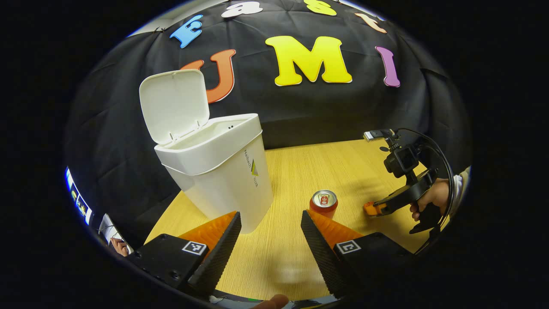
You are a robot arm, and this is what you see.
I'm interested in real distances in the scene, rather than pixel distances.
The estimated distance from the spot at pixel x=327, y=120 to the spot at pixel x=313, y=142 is 144 mm.
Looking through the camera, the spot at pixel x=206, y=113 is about 336 mm away.
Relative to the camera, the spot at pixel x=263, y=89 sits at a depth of 491 mm.
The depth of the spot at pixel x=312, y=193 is 406 mm.
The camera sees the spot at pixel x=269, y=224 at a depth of 326 mm.
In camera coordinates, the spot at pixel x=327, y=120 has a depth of 560 mm.
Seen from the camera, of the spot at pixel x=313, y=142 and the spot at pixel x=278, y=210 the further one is the spot at pixel x=313, y=142.
